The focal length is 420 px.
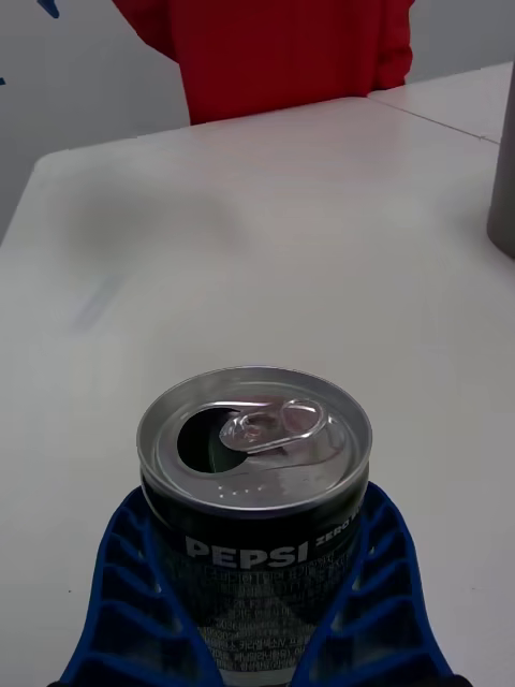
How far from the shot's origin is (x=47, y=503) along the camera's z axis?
7.86 inches

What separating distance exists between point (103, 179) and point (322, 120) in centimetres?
36.0

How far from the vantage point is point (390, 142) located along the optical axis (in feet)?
1.843

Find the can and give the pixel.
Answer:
(256,472)

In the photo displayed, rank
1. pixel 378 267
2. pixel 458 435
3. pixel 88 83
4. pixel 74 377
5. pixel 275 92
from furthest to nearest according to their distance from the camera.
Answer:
pixel 88 83 > pixel 275 92 > pixel 378 267 > pixel 74 377 > pixel 458 435

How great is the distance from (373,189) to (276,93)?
40.2cm

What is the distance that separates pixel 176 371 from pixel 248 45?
667mm

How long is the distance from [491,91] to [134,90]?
89.6 centimetres

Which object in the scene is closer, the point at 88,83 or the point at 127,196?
the point at 127,196

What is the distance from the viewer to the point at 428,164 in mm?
489

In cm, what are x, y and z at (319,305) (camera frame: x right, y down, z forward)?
(4.7, -3.0, 30.3)

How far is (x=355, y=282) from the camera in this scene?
32.3 centimetres

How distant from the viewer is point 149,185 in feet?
1.722

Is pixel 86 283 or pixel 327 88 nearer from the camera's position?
pixel 86 283

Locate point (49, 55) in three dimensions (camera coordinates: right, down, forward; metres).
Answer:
(-0.526, -0.755, 1.078)

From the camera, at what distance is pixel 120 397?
0.249m

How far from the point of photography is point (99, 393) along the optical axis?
25.3cm

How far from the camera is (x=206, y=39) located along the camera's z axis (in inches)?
26.72
